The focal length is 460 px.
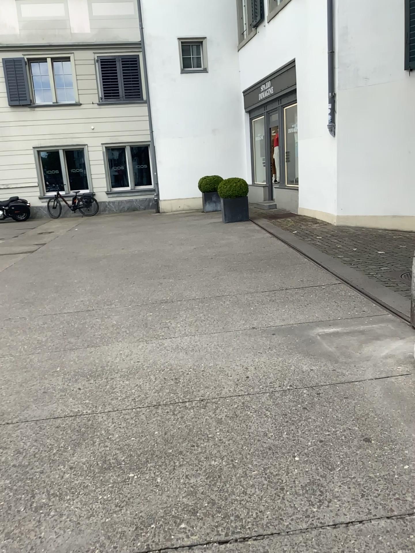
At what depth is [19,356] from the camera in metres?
3.77

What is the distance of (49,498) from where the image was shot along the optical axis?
2064 mm

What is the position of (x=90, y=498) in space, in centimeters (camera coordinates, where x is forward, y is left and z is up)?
(204, 51, -101)

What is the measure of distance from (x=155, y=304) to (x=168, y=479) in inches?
113

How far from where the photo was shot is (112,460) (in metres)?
2.30

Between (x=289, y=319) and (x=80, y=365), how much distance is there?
1.81m

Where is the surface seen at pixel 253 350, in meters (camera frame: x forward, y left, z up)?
(3.51, -0.35, -0.61)

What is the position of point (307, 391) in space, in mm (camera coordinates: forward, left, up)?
(2801, -611, -734)

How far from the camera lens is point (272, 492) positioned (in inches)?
77.6

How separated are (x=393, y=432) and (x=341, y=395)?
1.42 ft

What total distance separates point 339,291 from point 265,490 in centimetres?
301

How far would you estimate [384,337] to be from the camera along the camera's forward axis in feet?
11.4

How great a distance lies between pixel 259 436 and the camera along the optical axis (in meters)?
2.38

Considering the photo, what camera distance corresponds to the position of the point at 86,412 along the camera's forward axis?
278cm

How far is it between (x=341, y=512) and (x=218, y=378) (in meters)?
1.37

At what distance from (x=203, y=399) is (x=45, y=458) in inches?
37.1

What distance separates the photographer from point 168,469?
219 cm

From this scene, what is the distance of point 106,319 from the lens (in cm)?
454
